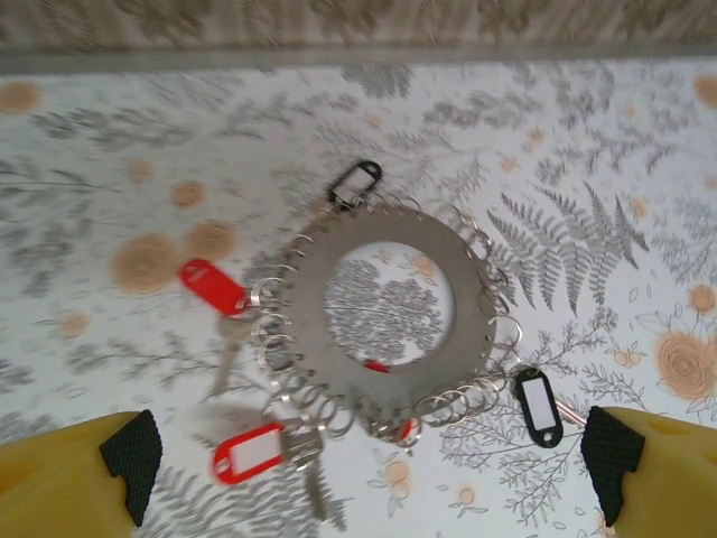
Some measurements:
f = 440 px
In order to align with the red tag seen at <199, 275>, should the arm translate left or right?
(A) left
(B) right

(A) left

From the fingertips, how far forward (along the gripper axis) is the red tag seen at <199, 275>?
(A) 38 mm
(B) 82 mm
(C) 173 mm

(C) 173 mm

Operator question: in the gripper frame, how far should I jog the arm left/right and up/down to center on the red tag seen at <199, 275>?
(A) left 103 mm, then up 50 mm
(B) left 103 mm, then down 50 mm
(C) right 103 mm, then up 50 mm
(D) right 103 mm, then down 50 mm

(B) left 103 mm, then down 50 mm

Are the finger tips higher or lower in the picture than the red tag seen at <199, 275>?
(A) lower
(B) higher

(A) lower

